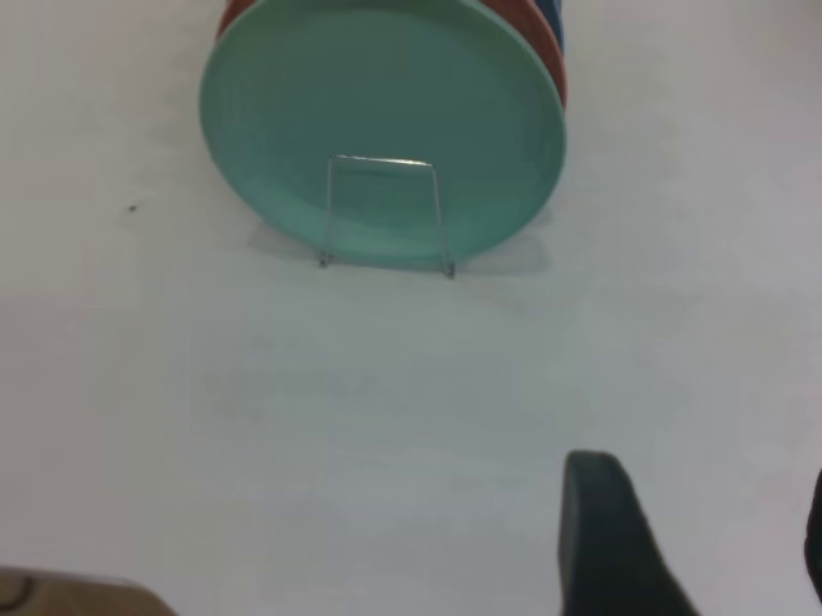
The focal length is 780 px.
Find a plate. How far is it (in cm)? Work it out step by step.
Position in the image: (432, 82)
Opposite edges: (204, 133), (564, 133)
Size in the image = 564 - 204 = 360 px
True size: about 20.0 cm
Depth = focal length * true size / size in the image = 780 * 20.0 / 360 = 43.3 cm
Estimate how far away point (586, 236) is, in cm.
53.1
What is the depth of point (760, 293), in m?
0.51
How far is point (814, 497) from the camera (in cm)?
43.9
